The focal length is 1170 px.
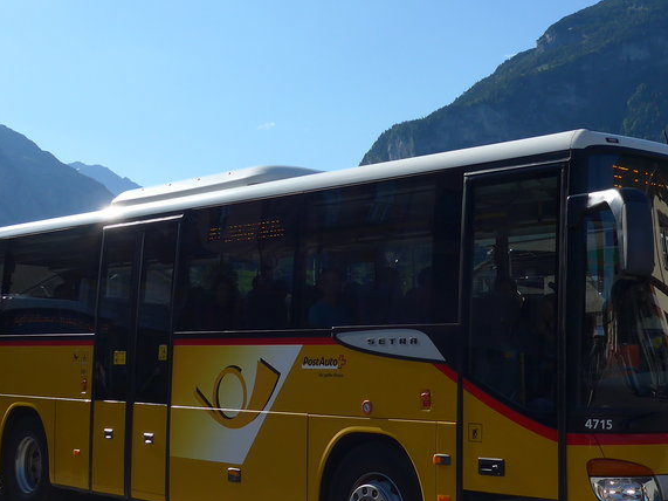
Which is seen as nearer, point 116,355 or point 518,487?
point 518,487

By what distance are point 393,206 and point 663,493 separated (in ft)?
9.12

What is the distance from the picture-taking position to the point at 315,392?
8836 millimetres

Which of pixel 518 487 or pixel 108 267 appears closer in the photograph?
pixel 518 487

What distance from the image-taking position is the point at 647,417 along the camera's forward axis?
691 centimetres

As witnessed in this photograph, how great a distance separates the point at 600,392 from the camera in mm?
6949

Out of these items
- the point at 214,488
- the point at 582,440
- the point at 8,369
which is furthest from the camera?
the point at 8,369

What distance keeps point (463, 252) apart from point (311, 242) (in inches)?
63.2

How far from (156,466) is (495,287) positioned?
14.1ft

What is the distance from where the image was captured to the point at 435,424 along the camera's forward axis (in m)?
7.80

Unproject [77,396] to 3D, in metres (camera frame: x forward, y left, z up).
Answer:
(11.77, 2.57, -1.46)

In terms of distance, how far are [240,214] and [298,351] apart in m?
1.51

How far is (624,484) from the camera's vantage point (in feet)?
22.5

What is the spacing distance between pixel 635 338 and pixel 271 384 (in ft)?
10.7

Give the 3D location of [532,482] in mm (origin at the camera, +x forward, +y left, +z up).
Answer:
(7168, -1208, -1411)

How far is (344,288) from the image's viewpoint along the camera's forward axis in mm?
8728

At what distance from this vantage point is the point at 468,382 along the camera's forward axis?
7642 millimetres

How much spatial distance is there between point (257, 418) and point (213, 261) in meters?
1.53

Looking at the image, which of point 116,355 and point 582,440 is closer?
point 582,440

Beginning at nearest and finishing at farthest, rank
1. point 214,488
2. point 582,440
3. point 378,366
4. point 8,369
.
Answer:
point 582,440, point 378,366, point 214,488, point 8,369

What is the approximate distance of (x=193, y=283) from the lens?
1036 centimetres

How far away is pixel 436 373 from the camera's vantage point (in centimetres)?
785

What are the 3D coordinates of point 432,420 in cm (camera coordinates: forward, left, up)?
(783, -65, -113)
